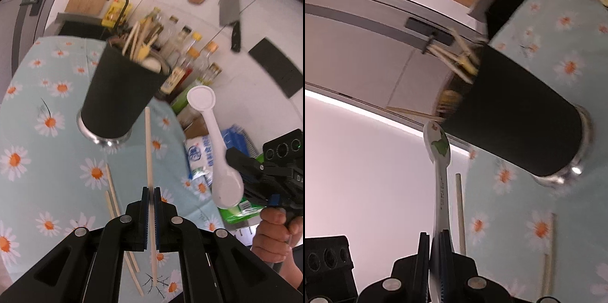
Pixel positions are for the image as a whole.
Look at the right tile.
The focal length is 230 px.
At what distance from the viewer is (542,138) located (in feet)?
0.768

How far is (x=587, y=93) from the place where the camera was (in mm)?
275

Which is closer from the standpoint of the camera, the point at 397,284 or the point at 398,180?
the point at 397,284

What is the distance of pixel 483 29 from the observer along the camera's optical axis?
2.890 ft

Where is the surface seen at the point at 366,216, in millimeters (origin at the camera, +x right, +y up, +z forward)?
(-574, -406, 1372)

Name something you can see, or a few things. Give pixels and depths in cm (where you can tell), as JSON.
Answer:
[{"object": "spoon", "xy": [439, 172]}, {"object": "grey cabinet", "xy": [343, 42], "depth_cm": 120.9}]

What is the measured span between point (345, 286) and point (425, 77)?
138.9 centimetres

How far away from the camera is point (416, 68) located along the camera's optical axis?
1.383 metres

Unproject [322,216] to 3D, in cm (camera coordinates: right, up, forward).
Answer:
(-81.9, -38.1, 122.4)

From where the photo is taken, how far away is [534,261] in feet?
0.820

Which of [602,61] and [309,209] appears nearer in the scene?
[602,61]

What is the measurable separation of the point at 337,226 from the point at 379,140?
69.5 centimetres

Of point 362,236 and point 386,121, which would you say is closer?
point 362,236

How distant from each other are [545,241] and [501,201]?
12.1 cm

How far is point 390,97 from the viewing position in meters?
1.575

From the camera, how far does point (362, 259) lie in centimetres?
123.5

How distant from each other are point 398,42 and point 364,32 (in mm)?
208

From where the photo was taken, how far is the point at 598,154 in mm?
231
